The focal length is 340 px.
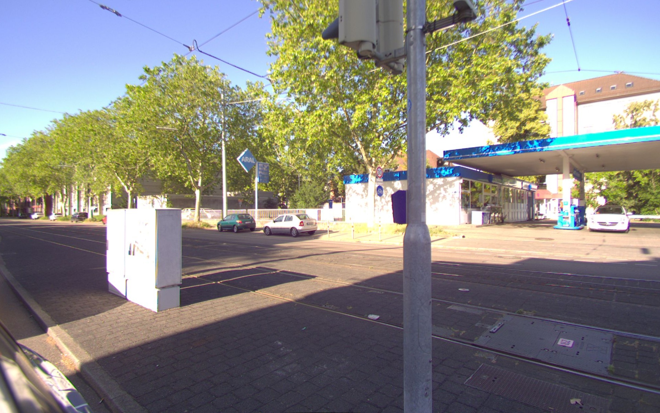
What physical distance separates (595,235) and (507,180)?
51.3 ft

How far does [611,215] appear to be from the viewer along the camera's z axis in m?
18.8

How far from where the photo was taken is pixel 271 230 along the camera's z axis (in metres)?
22.7

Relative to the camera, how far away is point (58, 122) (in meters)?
50.8

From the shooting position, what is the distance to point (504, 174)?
32.6m

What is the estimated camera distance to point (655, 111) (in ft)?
137

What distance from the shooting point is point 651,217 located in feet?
120

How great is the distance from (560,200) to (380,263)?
2045 inches

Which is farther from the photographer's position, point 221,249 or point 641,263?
point 221,249

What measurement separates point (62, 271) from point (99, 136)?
1586 inches

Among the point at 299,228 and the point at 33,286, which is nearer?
the point at 33,286

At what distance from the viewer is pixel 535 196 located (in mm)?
41403

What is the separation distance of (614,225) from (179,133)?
3180cm

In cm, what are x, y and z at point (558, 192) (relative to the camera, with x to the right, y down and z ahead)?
(3376, -173, 4964)

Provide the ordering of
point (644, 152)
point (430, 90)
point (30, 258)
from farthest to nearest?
point (644, 152), point (30, 258), point (430, 90)

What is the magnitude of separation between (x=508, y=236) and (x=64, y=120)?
5932 cm

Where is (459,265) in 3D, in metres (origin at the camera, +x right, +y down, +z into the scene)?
(3.34, 1.44, 8.50)

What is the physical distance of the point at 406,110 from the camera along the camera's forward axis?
74.7 inches

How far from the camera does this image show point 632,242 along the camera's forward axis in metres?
14.3

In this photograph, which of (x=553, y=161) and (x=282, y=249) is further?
(x=553, y=161)

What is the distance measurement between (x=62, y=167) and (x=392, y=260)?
68156 mm

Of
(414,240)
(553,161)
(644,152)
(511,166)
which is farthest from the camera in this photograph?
(511,166)

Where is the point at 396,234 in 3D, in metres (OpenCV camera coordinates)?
(4.09, 1.63, 19.68)
